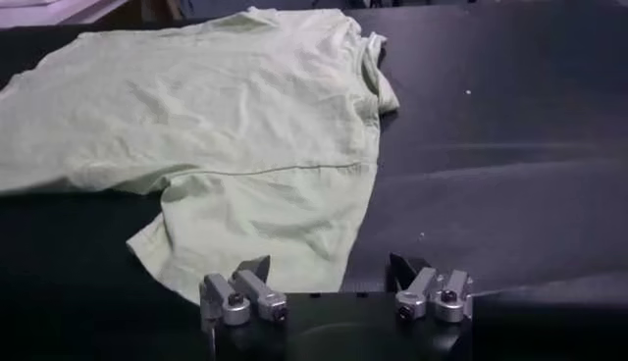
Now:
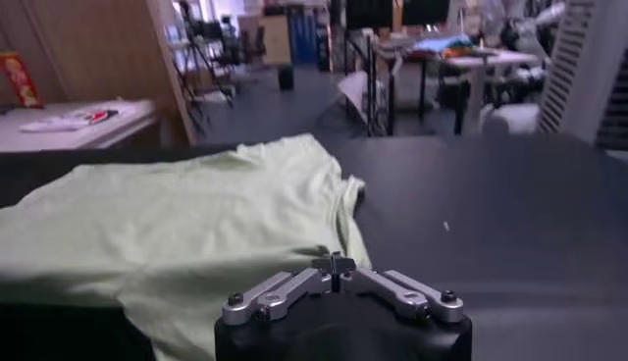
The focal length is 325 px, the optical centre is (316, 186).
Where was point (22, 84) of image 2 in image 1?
out of view
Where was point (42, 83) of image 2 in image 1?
out of view
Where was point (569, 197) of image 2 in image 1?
[595, 64]
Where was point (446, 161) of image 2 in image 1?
[467, 30]
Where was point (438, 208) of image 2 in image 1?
[457, 76]
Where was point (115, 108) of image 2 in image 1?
out of view
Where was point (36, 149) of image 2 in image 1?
[7, 24]
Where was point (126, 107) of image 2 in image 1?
out of view
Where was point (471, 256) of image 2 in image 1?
[490, 119]
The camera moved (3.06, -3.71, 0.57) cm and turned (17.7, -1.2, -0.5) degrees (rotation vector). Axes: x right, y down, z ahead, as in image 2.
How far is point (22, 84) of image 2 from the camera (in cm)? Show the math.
Same point in image 1: out of view, so can't triangulate
Estimated depth: about 127.9 cm
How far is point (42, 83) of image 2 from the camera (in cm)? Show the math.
Same point in image 1: out of view, so can't triangulate
Estimated depth: about 145.3 cm
